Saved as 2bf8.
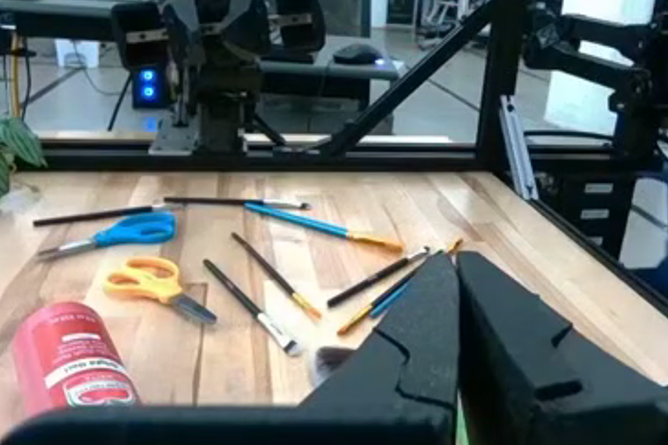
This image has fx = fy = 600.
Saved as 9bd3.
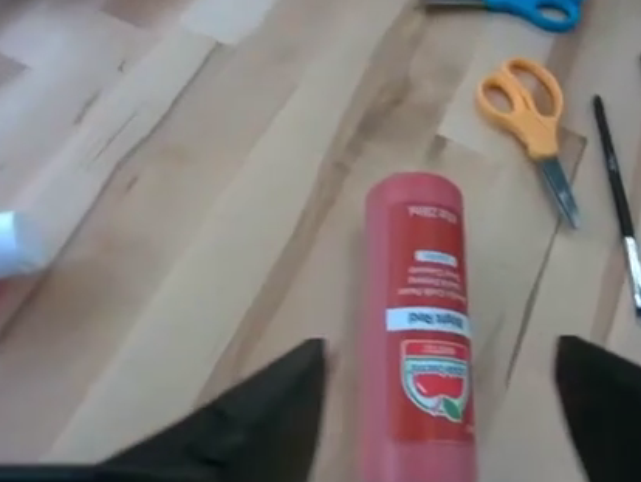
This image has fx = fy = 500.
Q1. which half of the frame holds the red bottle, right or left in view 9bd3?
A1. right

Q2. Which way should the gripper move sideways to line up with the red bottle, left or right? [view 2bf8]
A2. left

